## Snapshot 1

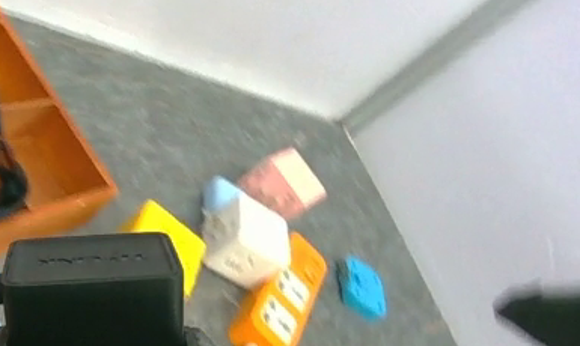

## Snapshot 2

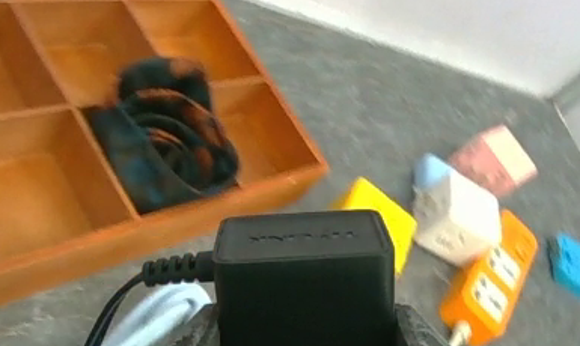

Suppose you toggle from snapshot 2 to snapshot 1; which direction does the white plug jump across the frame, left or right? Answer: left
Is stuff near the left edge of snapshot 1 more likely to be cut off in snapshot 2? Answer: no
